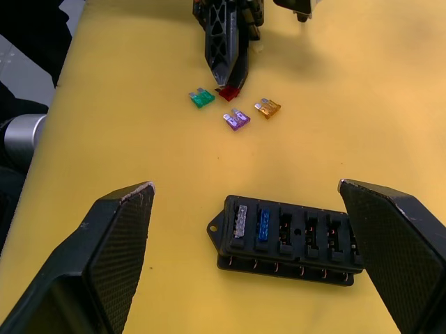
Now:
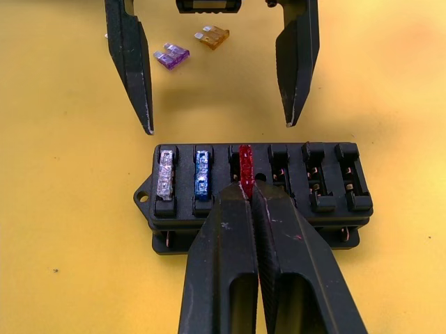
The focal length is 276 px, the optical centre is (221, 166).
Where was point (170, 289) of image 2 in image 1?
[224, 293]
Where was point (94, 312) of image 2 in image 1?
[175, 299]
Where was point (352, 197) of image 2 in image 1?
[354, 255]
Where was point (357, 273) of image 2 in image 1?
[348, 302]
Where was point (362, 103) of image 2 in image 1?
[370, 181]
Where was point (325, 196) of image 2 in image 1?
[337, 252]
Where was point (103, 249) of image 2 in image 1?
[182, 258]
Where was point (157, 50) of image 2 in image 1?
[226, 113]
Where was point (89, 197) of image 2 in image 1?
[174, 220]
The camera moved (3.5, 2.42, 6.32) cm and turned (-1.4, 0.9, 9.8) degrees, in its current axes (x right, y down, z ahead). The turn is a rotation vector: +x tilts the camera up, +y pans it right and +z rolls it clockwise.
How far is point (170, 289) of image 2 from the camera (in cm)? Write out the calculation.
Match in image 1: (224, 293)
Lens distortion: small
Without the rotation = (224, 293) rotated by (1.4, -0.9, -9.8) degrees = (240, 283)
Shift in x = 240 - 170 = 70 px
Pixels from centre = 240 - 221 = 19 px
Depth = (focal length · move right - pixels from centre · move ahead) / shift = (276 · 3.5 - 19 · 6.32) / 70 = (966 - 120.08) / 70 = 845.92 / 70 = 12.1 cm
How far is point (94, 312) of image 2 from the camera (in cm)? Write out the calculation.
Match in image 1: (175, 299)
Lens distortion: small
Without the rotation = (175, 299) rotated by (1.4, -0.9, -9.8) degrees = (194, 297)
Shift in x = 194 - 94 = 100 px
Pixels from centre = 194 - 221 = -27 px
Depth = (focal length · move right - pixels from centre · move ahead) / shift = (276 · 3.5 - (-27) · 6.32) / 100 = (966 - (-170.64)) / 100 = 1136.64 / 100 = 11.4 cm
